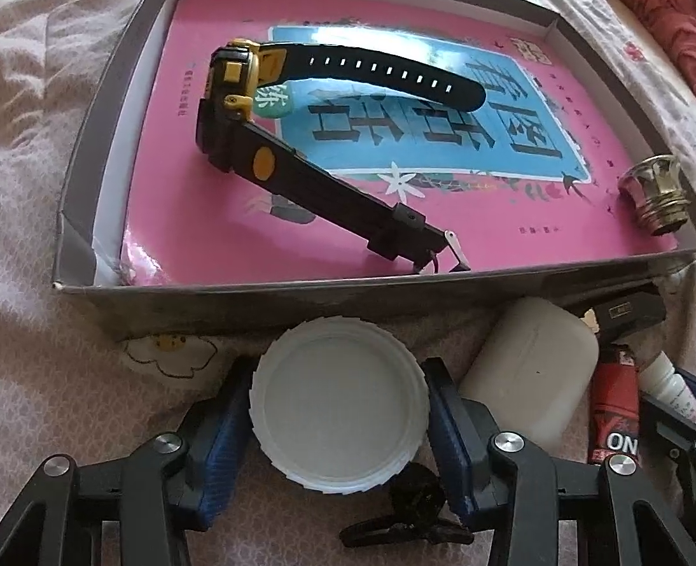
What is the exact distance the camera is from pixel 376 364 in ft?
0.355

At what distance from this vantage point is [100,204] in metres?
0.108

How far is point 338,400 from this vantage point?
0.102m

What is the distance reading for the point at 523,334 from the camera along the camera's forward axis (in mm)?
128

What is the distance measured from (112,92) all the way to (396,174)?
118 mm

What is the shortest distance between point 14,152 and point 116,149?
0.064m

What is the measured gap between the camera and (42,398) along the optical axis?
0.291ft

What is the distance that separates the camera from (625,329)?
0.491ft

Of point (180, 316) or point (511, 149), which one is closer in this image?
point (180, 316)

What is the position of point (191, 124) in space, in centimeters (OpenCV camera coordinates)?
(-6.4, -6.4, 14.2)

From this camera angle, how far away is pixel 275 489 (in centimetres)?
10.2

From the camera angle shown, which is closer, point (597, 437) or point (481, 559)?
point (481, 559)

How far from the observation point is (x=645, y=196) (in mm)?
159

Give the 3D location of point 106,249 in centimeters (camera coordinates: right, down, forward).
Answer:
(-7.5, -1.0, 10.6)

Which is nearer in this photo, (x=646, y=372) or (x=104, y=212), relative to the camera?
(x=104, y=212)

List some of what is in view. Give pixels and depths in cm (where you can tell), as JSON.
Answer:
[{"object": "small black clip", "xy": [406, 517], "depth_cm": 10.0}, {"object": "shallow grey cardboard box", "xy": [95, 128], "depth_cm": 10.5}, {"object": "black-and-yellow wristwatch", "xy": [247, 97], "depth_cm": 10.6}, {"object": "white earbud case", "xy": [534, 370], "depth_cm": 12.2}, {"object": "pink book", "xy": [196, 97]}, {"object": "brass door knob", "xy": [658, 198], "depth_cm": 15.3}]

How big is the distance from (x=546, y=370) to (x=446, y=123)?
119mm

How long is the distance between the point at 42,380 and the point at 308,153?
12.6 cm
